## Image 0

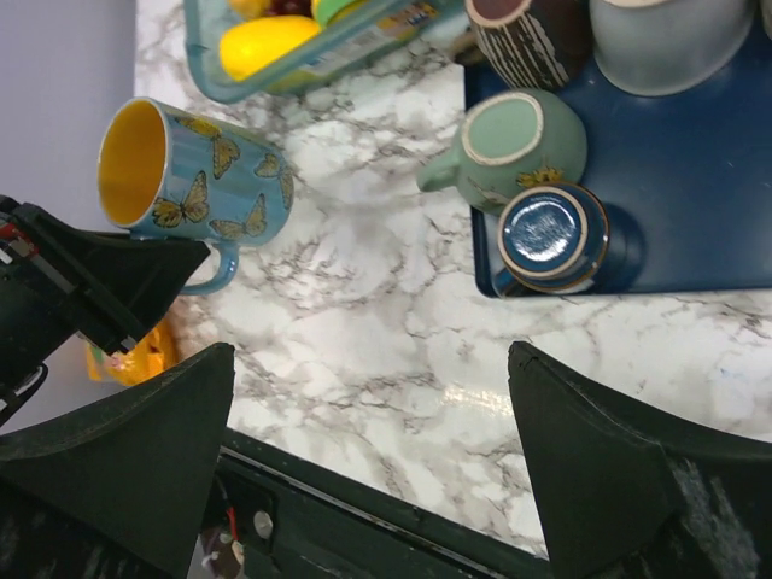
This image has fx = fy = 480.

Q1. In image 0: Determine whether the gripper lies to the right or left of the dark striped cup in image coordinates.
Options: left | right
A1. left

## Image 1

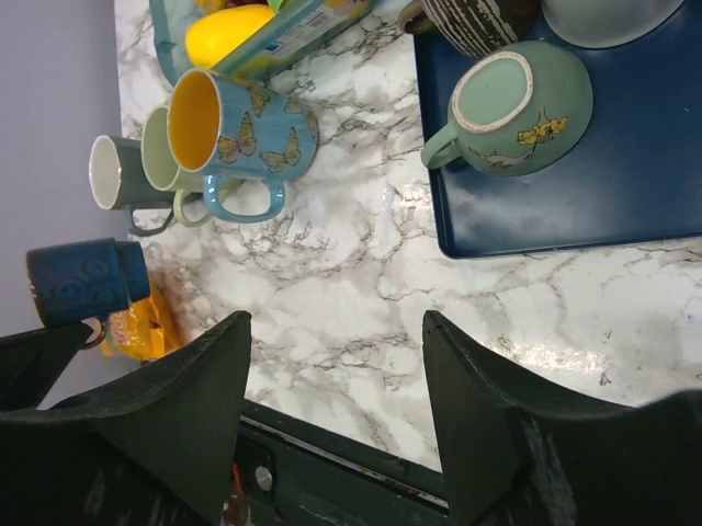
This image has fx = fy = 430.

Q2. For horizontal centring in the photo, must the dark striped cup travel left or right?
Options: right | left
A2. left

